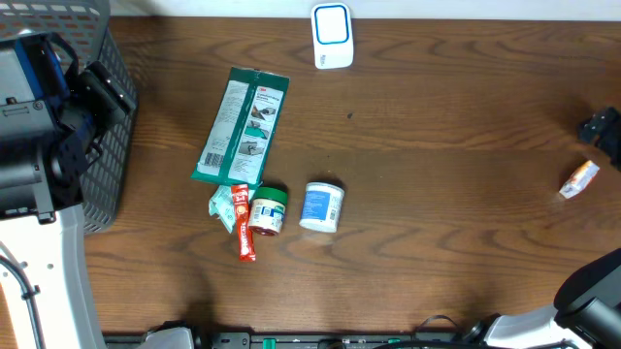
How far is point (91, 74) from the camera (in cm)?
49.5
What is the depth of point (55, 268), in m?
0.351
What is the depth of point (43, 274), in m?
0.349
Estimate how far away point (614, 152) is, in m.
0.709
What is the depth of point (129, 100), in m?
0.533
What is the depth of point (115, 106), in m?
0.512
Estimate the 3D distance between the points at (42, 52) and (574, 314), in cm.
58.8
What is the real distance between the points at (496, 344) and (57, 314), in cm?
58.3
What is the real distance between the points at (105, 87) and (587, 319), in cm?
59.6
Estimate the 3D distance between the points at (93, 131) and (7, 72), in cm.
12.5
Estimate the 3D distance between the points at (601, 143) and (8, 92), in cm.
79.2
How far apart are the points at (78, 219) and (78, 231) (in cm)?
1.0
